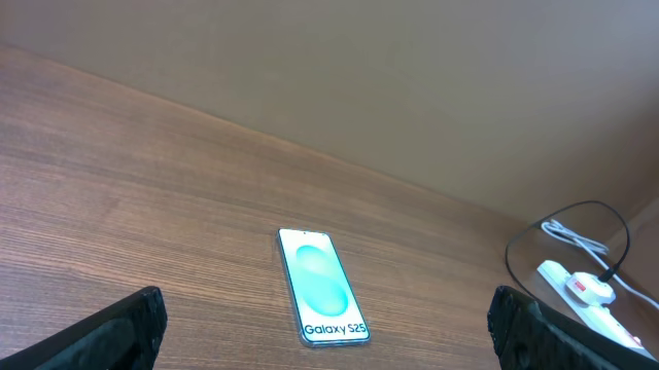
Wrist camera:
To face the phone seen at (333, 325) head-on, the arm should shift in its camera frame down.
